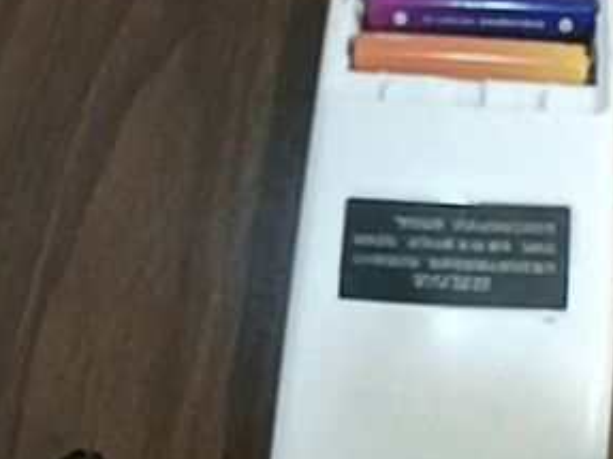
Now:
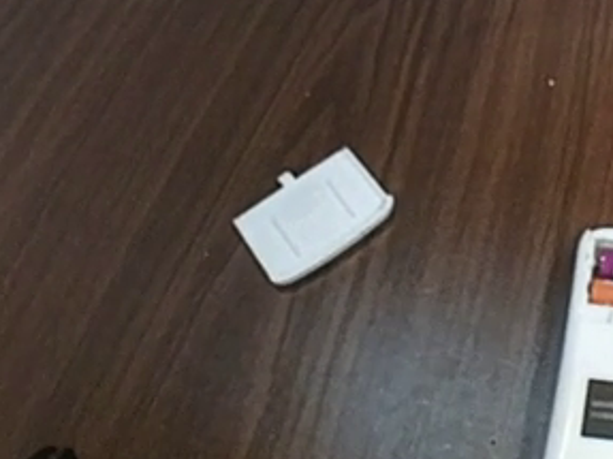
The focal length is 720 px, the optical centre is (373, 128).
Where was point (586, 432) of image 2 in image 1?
moved
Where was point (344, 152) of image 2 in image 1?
out of view
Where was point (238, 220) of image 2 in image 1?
out of view
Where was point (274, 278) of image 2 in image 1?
out of view
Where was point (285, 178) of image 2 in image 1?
out of view
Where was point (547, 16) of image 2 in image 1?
out of view
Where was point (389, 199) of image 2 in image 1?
out of view
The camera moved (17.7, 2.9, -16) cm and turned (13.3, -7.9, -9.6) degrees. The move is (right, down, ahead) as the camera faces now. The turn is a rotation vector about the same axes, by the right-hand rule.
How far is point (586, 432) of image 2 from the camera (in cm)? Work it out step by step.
Match in image 1: it moved, so can't triangulate
Depth: about 17.8 cm
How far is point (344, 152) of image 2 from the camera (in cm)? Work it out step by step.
Match in image 1: out of view, so can't triangulate
Depth: about 26.1 cm
